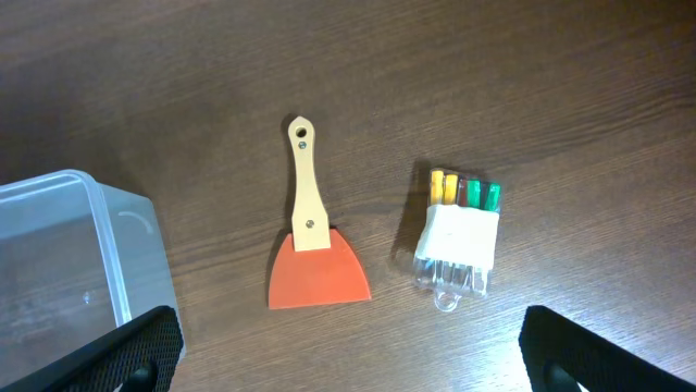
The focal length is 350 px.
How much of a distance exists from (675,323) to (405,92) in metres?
0.340

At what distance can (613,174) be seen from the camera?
34.7cm

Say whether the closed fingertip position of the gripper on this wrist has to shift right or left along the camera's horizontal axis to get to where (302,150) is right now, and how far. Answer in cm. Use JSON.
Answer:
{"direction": "left", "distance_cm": 4.0}

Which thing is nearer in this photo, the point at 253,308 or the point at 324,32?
the point at 253,308

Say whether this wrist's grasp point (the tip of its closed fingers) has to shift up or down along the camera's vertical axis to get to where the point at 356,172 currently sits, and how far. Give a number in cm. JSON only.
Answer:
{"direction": "up", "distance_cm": 5.7}

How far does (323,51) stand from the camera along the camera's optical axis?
37.0cm

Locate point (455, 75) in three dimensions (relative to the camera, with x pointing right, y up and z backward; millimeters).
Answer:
(114, 123, -363)

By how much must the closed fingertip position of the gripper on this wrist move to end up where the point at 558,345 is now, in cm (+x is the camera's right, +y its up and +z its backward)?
(4.7, 0.2, 1.9)

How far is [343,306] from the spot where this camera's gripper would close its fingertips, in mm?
257

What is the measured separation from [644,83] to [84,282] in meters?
0.601

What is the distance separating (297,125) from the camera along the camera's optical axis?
0.345m

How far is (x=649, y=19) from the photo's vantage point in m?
0.364

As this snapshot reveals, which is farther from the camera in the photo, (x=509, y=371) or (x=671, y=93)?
(x=671, y=93)

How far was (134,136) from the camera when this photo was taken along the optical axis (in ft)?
1.201

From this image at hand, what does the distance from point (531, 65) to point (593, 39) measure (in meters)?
0.071

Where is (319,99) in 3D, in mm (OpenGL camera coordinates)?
(-27, 98, -365)

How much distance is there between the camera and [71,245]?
1.163ft

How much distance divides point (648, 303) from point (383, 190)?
0.275 meters

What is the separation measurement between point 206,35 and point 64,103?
16.7cm

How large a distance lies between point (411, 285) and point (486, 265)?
0.238 feet

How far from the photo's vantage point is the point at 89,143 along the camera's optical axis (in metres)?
0.367

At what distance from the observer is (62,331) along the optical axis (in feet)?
1.134

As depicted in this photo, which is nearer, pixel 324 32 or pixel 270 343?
pixel 270 343

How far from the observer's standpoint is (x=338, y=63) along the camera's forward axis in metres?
0.368

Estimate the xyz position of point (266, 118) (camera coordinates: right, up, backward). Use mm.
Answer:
(-80, 79, -364)
